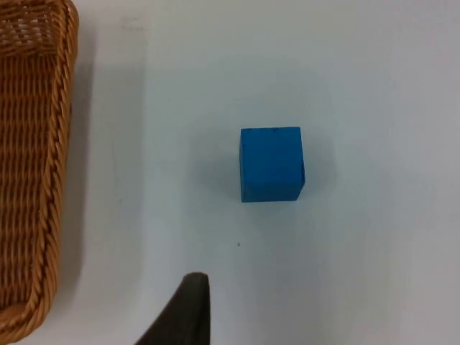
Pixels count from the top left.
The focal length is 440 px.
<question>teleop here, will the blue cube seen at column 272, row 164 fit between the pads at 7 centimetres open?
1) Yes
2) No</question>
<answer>1</answer>
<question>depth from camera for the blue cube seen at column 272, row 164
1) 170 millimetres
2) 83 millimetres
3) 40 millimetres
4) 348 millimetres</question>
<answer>4</answer>
